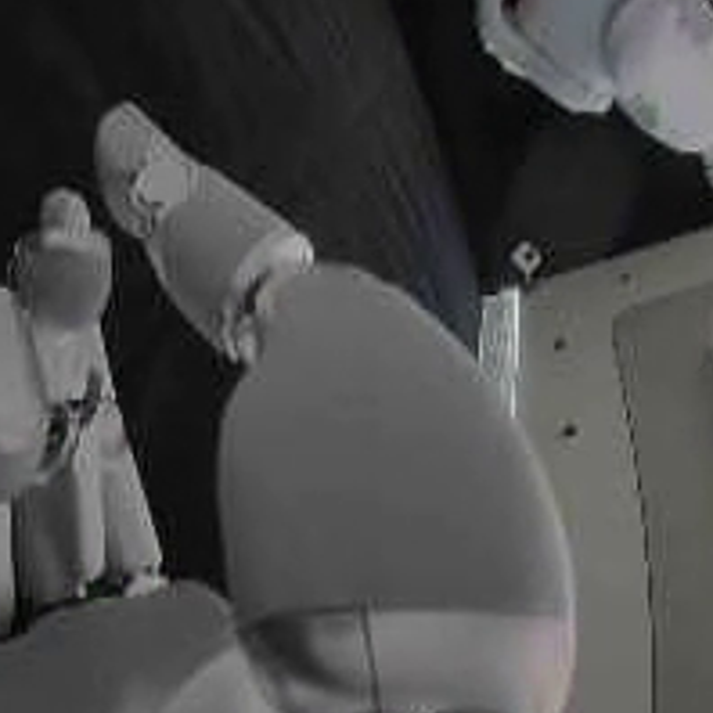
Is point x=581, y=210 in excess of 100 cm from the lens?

Yes

